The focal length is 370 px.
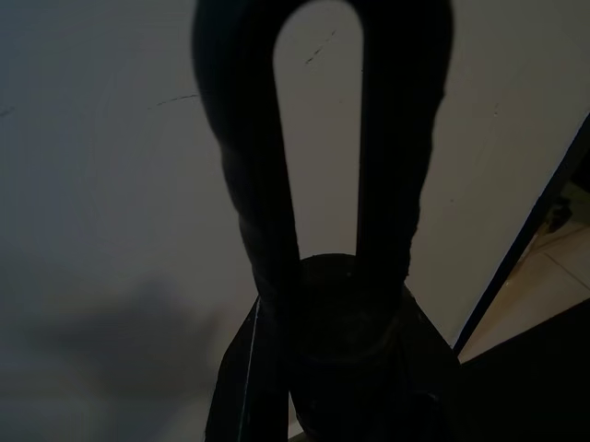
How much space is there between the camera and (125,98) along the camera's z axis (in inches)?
7.29

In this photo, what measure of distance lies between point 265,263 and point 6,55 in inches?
6.54

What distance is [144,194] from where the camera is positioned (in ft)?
0.720

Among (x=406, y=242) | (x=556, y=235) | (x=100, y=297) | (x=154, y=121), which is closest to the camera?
(x=406, y=242)

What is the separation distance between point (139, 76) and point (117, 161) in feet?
0.158

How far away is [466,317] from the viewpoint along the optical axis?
0.580 metres

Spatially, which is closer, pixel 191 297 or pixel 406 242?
pixel 406 242

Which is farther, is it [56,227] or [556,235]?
[556,235]

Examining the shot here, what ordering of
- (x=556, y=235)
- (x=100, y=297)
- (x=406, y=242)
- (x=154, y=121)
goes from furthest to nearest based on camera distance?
1. (x=556, y=235)
2. (x=100, y=297)
3. (x=154, y=121)
4. (x=406, y=242)

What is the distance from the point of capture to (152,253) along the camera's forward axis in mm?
246

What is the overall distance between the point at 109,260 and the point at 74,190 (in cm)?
5.5

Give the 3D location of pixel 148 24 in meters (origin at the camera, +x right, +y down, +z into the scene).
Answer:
(-0.068, -0.088, 0.171)

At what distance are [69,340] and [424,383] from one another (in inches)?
10.74

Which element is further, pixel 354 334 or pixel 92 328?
pixel 92 328

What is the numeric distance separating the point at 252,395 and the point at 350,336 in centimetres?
2.0

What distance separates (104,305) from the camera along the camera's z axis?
25.4 cm

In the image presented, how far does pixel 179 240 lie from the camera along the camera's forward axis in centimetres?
24.9

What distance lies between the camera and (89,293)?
243 mm

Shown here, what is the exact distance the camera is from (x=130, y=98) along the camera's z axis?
0.609ft

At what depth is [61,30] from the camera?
6.25 inches

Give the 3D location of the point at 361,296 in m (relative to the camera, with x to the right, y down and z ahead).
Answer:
(0.012, 0.015, 0.069)

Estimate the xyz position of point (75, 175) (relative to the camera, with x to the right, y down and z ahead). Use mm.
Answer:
(-117, -21, 197)

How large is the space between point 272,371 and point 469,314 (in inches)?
23.62
